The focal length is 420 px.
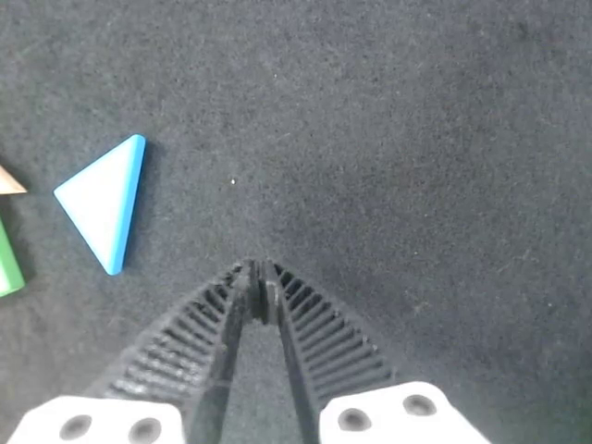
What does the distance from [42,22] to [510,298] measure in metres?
0.188

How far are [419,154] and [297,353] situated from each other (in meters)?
0.082

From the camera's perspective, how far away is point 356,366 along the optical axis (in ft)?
0.287

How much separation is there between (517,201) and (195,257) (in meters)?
0.109

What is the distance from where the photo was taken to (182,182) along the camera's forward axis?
5.75 inches

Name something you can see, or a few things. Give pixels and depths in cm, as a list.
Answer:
- blue triangle [101, 202]: 14.0 cm

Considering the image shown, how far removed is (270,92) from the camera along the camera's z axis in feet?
0.473

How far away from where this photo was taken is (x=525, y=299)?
13.8 centimetres

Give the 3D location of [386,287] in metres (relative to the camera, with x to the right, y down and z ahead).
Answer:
(0.032, 0.024, 0.141)

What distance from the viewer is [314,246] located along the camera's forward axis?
0.143 metres

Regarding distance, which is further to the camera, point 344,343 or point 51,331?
point 51,331

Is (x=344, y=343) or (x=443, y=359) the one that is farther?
(x=443, y=359)

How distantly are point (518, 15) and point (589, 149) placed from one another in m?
0.050

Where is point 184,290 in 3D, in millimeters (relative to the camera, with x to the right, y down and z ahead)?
(-37, 26, 146)

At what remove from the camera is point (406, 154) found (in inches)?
5.54

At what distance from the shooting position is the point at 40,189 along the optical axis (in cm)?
15.0

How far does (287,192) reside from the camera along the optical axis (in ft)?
0.470

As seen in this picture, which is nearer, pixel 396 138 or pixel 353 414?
pixel 353 414
